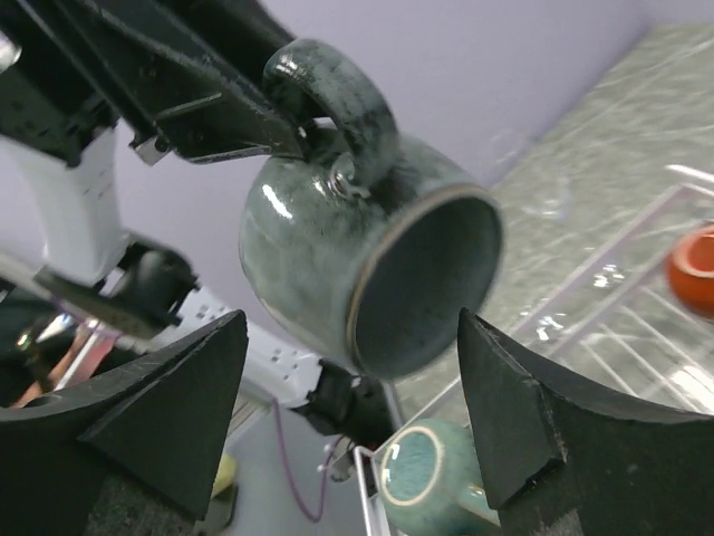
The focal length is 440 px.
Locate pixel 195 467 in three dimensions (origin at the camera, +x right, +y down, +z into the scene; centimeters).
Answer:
(-4.1, 4.9, 10.5)

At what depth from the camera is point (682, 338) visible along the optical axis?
412 mm

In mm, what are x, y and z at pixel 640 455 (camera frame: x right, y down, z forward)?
(31, 21, 48)

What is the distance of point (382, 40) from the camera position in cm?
68.9

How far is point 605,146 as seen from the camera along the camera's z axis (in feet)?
2.11

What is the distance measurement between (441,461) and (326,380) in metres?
0.24

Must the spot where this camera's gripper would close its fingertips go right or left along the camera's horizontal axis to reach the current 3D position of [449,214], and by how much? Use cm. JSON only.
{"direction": "right", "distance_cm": 3.6}

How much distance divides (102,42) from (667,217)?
0.56m

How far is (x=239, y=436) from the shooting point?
973mm

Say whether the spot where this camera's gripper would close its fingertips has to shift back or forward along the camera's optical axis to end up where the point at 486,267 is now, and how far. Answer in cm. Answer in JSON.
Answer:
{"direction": "forward", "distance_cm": 2.4}

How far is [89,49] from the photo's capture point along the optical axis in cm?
16.8

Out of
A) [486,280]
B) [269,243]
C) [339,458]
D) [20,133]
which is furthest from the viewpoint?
[339,458]

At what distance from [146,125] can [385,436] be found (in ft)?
1.77

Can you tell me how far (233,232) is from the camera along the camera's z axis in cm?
77.1

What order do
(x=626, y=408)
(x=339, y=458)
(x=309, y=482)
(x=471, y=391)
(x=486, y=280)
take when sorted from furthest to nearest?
(x=309, y=482), (x=339, y=458), (x=486, y=280), (x=471, y=391), (x=626, y=408)

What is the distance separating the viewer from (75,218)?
1.187 feet

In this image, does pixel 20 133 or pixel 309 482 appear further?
pixel 309 482

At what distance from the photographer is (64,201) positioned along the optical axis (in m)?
0.34

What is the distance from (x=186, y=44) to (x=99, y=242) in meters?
0.32

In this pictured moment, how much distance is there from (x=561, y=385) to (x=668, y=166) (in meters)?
0.58

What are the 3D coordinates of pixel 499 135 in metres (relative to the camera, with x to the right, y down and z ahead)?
(0.241, -0.234, 0.786)

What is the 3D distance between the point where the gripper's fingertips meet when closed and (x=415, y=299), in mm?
39

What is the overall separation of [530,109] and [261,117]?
0.74m

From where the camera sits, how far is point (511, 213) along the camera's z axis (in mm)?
719

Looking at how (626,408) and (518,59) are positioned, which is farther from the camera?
(518,59)

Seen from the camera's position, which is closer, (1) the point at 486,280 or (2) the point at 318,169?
(2) the point at 318,169

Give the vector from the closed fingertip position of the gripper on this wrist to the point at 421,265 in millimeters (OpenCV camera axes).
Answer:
(28, -19, 26)
